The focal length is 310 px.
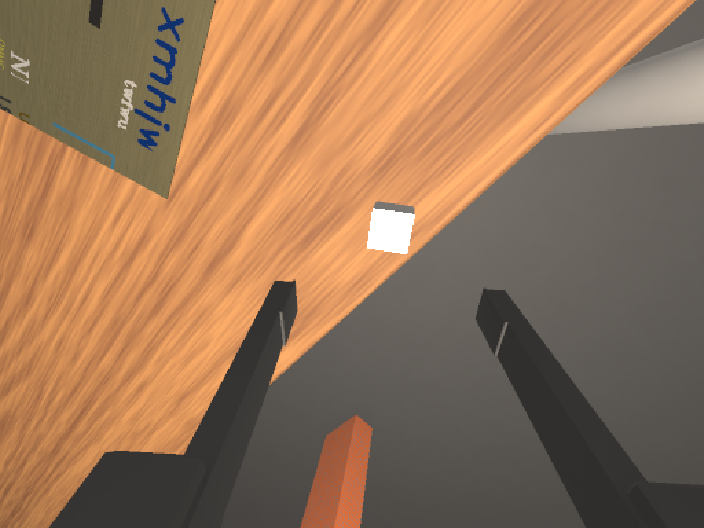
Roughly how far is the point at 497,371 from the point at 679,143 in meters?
0.965

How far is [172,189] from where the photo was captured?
22.4 centimetres

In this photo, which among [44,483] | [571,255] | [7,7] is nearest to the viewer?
[7,7]

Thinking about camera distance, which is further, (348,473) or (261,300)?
(348,473)

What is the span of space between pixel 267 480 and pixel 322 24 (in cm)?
221.3

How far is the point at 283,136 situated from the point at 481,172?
126mm

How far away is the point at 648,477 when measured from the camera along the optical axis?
1.350 metres

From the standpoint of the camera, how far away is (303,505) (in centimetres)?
183.5

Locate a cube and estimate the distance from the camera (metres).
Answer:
(391, 227), 0.182 metres

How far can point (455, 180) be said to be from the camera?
190mm

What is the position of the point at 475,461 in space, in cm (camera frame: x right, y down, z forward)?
(59.5, 95.4, 148.4)

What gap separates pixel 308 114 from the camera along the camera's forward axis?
19.0cm

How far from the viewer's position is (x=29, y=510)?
17.49 inches

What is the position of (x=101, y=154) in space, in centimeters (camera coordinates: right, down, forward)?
(-18.2, -7.9, 22.3)

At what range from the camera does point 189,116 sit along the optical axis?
7.99 inches

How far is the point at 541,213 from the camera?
104.1 cm

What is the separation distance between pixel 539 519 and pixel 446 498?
18.15 inches

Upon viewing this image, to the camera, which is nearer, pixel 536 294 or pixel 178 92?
pixel 178 92
